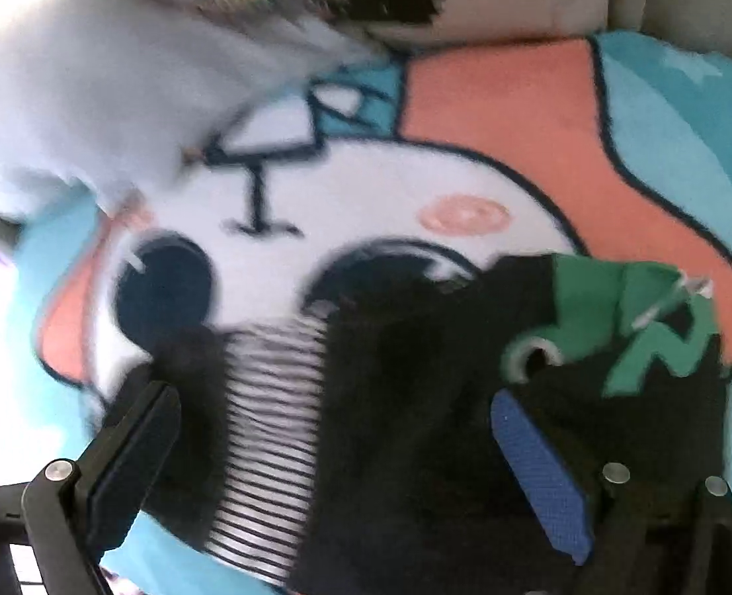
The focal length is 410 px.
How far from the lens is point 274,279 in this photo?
0.724ft

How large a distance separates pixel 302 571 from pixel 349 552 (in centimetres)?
2.4

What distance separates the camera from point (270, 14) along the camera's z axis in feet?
0.70

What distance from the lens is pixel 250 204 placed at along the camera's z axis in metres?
0.24

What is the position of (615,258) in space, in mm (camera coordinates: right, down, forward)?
(122, -16, 171)

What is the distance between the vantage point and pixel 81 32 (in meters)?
0.17

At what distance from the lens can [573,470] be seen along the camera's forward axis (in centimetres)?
7.1

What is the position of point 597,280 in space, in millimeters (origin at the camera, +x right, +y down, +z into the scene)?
(101, -5, 157)

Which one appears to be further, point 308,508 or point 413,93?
point 413,93

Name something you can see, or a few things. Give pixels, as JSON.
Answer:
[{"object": "pants", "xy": [406, 443]}]

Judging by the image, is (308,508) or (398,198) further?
(398,198)

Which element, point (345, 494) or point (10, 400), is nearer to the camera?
point (345, 494)

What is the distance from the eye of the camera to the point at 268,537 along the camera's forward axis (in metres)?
0.15

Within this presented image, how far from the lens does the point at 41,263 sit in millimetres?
295

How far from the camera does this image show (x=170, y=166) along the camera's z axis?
0.27 m

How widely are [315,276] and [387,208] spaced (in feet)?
0.17

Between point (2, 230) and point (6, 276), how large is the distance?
0.05 metres

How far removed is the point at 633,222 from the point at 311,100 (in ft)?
0.70
